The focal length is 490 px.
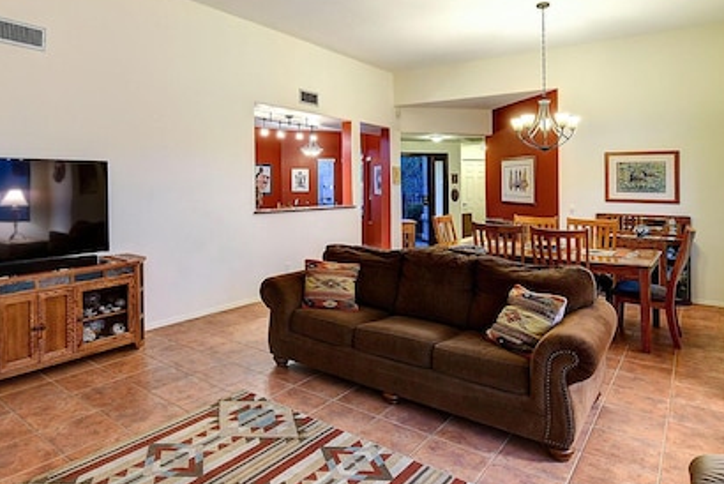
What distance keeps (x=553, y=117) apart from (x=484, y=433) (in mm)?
4231

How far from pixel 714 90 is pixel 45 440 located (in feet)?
23.1

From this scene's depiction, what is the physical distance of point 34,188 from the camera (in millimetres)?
3396

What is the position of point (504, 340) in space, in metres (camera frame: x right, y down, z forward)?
(0.79, 0.55, 2.97)

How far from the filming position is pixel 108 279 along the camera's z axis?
12.4ft

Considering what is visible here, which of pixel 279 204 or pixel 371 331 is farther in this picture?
pixel 279 204

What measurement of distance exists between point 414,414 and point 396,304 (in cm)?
84

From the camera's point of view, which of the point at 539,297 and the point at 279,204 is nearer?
the point at 539,297

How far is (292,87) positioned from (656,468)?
5076 millimetres

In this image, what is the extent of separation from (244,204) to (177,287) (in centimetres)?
127

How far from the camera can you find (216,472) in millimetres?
2399

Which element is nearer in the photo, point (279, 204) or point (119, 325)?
point (119, 325)

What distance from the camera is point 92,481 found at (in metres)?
2.27

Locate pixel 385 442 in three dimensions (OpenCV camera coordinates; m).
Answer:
(0.11, 1.08, 2.78)

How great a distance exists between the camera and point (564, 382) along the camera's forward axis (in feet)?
8.65

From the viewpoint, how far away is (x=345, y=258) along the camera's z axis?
4.07 m

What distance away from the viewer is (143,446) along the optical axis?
2590 millimetres

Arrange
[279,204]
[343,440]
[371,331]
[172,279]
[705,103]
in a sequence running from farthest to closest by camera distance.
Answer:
[279,204], [705,103], [172,279], [371,331], [343,440]

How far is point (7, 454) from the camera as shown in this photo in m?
2.46

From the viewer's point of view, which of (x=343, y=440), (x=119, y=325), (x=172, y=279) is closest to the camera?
(x=343, y=440)

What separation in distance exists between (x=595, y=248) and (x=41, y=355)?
5.13 meters

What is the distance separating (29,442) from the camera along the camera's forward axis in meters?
2.59

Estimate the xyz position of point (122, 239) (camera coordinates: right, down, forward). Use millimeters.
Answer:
(-2205, -28, 4266)
